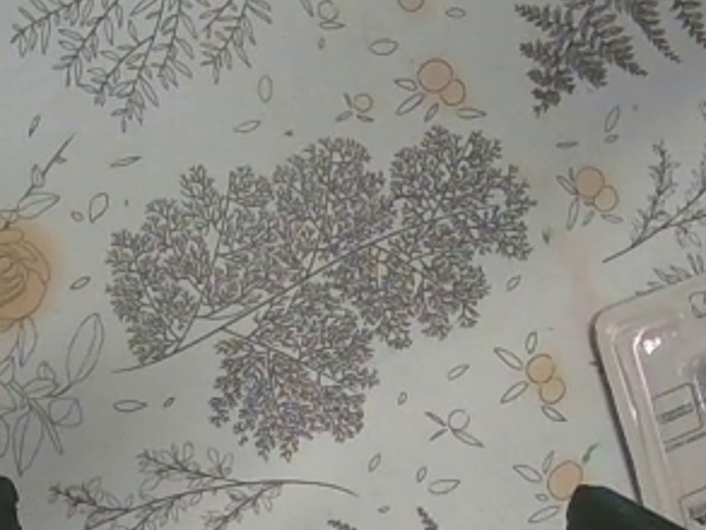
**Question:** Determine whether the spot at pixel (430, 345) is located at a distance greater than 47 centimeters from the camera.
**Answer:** no

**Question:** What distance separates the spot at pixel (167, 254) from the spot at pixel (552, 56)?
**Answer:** From the spot at pixel (167, 254) to the spot at pixel (552, 56) it is 13.6 centimeters.

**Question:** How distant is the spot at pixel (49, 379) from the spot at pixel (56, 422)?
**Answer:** The straight-line distance between the spot at pixel (56, 422) and the spot at pixel (49, 379) is 1.2 centimeters.

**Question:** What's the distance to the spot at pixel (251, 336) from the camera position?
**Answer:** The camera sees the spot at pixel (251, 336) at a depth of 27.7 centimeters.

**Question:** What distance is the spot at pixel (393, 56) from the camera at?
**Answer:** From the viewpoint of this photo, the spot at pixel (393, 56) is 29.5 centimeters away.

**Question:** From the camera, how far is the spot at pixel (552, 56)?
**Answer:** Measured from the camera, the spot at pixel (552, 56) is 30.9 centimeters away.

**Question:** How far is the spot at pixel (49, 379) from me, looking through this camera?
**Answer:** The spot at pixel (49, 379) has a depth from the camera of 26.0 centimeters.

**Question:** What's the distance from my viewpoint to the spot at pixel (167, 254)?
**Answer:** In this image, the depth of the spot at pixel (167, 254) is roughly 27.2 centimeters.

